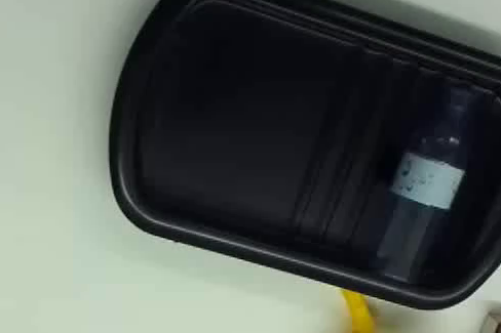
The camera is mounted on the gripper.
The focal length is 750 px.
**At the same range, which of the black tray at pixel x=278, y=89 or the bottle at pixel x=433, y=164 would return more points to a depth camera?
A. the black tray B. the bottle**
A. the black tray

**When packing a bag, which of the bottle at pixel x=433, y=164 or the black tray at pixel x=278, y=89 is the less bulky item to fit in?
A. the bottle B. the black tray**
A. the bottle

